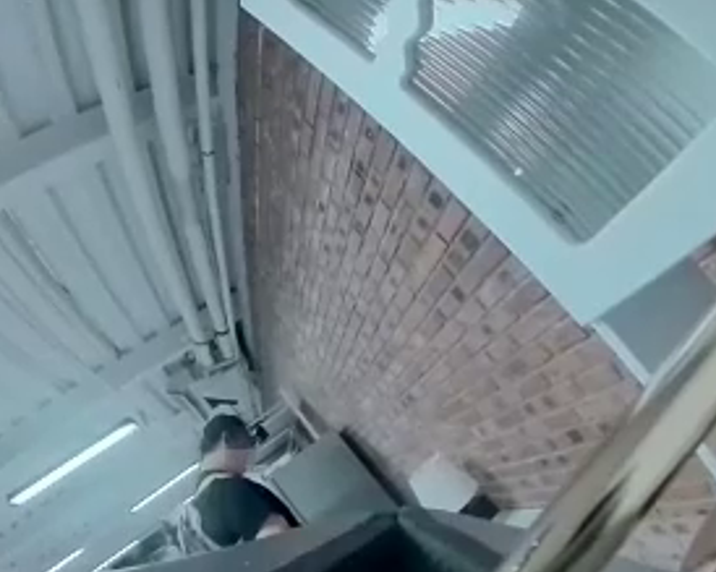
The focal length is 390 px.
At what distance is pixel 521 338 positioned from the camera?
87.4 cm

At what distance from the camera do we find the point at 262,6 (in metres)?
0.507

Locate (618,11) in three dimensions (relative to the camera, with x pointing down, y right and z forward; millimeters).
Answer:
(-190, 169, 205)

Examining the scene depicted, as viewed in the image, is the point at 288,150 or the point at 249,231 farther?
the point at 249,231

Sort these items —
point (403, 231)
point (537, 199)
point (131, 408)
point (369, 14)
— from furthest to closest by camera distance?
1. point (131, 408)
2. point (403, 231)
3. point (369, 14)
4. point (537, 199)

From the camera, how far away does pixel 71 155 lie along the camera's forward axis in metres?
1.345

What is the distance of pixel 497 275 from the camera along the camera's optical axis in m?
0.849

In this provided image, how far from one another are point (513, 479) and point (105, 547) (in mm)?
4859

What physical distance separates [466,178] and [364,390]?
5.187ft

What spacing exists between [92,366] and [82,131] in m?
2.054

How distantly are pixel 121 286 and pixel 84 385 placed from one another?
1.027 meters

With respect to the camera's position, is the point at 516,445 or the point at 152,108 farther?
the point at 152,108

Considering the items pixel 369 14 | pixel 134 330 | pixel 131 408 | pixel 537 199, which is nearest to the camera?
pixel 537 199

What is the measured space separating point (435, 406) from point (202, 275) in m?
1.473

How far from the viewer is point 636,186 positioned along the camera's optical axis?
0.254 metres

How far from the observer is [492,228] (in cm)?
38.5

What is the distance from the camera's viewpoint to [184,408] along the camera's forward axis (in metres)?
3.775

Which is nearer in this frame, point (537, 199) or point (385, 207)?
point (537, 199)

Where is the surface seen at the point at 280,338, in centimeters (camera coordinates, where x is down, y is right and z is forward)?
(34.3, -51.4, 258.7)

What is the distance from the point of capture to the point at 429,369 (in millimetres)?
1283

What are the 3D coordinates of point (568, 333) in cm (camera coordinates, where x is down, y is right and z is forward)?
(9.6, 44.2, 75.5)

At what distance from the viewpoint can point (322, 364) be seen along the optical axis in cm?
216.3

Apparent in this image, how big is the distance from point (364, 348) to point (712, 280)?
1281 millimetres
